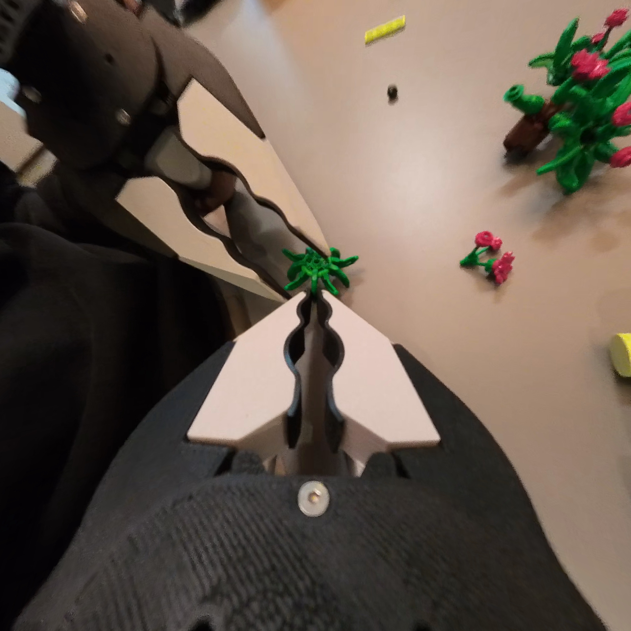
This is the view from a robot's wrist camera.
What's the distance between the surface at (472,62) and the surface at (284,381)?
That's roughly 239 mm.
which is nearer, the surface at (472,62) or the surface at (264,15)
Pretty sure it's the surface at (472,62).
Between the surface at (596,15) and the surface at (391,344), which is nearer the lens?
The surface at (391,344) is the nearer one.
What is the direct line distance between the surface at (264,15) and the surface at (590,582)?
My estimate is 527 mm.
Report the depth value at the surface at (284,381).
Close to 79 mm.
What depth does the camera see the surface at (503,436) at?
112 mm or so.
